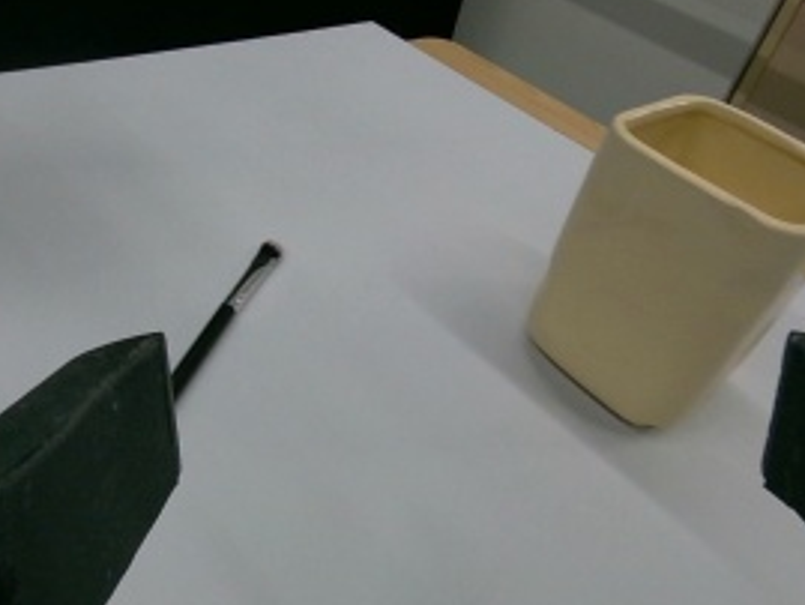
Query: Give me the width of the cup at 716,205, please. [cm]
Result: Around 8.3 cm, I'd say.
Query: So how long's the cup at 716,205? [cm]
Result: About 12.9 cm, I think.
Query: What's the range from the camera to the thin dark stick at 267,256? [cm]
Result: That's 30.8 cm.
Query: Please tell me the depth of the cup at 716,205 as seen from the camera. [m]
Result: 0.208 m.
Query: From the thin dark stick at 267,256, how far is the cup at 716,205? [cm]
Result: About 19.4 cm, straight-line.
